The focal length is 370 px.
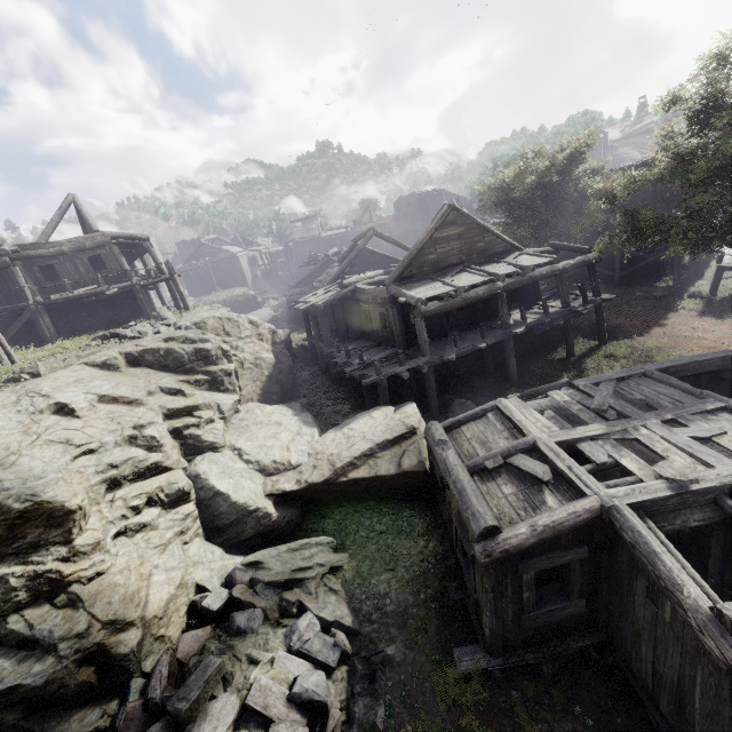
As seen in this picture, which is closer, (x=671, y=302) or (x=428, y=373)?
(x=428, y=373)

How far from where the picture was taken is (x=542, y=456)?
831cm

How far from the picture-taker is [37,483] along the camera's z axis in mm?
7480

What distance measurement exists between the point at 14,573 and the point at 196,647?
3.81 meters

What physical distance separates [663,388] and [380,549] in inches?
353

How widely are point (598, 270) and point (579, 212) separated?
20.8 feet

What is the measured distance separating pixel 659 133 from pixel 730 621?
2334 cm

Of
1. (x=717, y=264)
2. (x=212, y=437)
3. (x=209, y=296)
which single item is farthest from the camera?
(x=209, y=296)

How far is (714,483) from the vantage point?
650cm

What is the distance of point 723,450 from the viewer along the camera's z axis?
24.1ft

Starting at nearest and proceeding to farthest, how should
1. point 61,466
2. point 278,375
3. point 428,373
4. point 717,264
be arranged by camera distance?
point 61,466 < point 428,373 < point 278,375 < point 717,264

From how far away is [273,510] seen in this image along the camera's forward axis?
11109 mm

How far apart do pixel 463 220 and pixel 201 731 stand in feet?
65.1

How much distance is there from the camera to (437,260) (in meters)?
18.4

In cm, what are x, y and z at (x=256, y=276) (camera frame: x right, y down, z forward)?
(-1882, -1547, 6306)

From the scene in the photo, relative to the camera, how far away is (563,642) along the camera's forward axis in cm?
730

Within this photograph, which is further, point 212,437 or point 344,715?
point 212,437

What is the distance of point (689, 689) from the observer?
5324mm

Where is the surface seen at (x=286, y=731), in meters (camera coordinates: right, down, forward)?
(-1.35, 6.20, 6.21)

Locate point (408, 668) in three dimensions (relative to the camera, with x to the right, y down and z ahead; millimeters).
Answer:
(893, 6299, 7621)

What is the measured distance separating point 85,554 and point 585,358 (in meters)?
21.4

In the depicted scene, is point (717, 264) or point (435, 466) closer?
point (435, 466)

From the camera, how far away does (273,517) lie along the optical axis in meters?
11.0
